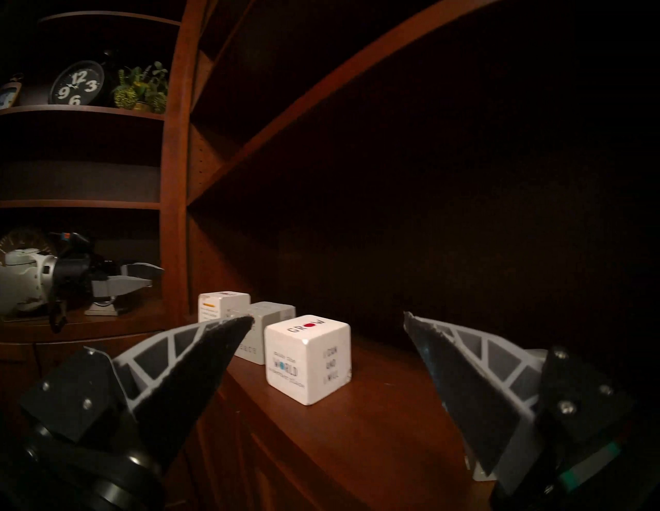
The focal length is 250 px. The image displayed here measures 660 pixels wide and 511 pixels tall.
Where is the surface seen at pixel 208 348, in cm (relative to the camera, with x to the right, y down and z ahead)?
(-3.9, 3.2, 7.9)

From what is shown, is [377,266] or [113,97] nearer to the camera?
[377,266]

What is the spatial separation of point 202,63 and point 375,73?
2.518 feet

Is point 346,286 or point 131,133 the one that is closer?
point 346,286

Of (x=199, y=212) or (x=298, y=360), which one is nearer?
(x=298, y=360)

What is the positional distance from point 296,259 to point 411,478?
0.625m

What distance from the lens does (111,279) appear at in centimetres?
32.9

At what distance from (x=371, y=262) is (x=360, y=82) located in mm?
384

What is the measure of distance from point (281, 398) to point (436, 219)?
347mm

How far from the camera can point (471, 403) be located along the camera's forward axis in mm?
66

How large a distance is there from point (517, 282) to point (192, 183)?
29.21 inches

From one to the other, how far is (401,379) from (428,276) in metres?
0.184

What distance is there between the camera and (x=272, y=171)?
36.8 cm

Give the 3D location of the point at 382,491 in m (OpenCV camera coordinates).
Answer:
(0.038, 0.161, 0.140)

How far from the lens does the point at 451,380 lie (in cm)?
7.7

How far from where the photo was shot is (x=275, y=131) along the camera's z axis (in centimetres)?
24.4

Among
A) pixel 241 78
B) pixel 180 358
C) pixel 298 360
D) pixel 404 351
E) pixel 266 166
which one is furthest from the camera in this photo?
pixel 241 78

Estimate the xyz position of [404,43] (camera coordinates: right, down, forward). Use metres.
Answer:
(0.046, -0.122, 0.129)

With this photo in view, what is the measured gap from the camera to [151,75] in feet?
2.115

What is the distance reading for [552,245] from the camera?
0.908 feet

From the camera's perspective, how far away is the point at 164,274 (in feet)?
2.040

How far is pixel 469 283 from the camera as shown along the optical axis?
366 mm

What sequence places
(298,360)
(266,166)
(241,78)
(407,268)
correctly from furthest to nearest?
(241,78) > (407,268) > (266,166) > (298,360)
